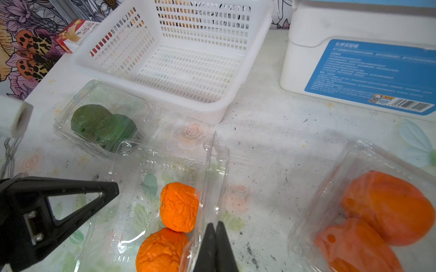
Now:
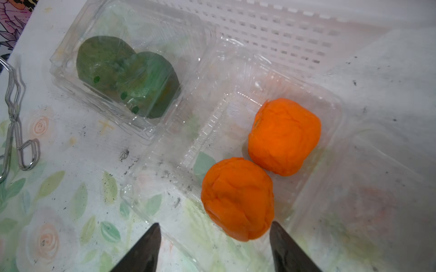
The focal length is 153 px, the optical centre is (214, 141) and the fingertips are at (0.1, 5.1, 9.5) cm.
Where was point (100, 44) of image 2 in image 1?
[88, 110]
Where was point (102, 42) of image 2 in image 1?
[90, 108]
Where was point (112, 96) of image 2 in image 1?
[91, 139]
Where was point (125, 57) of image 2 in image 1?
[103, 117]
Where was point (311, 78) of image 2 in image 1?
[214, 126]
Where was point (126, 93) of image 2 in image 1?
[99, 137]
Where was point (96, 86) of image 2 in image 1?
[82, 134]
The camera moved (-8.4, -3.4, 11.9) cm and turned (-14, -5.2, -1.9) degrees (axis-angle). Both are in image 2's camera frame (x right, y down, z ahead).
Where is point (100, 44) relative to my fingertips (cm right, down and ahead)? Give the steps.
Match in image 1: (88, 110)
Lens distortion: small, but non-square pixels can throw off triangulation
Depth by eye ~ 17.3 cm
Right of the camera ~ -12.9 cm
Down from the camera ~ -10.3 cm
Offset = (right, down, depth) - fingertips = (-12.9, -10.3, 17.3) - (0.1, 5.1, 9.5) = (-13.0, -15.4, 7.8) cm
Between the fingers? no
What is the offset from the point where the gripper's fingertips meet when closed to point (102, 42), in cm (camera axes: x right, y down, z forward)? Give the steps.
Match in image 1: (90, 108)
Lens distortion: small, but non-square pixels can throw off triangulation
Depth by eye ~ 17.5 cm
Right of the camera ~ -12.8 cm
Down from the camera ~ -10.6 cm
Offset = (right, down, depth) - fingertips = (-12.8, -10.6, 17.5) - (0.1, 5.1, 9.5) = (-12.9, -15.7, 8.0) cm
Between the fingers? no
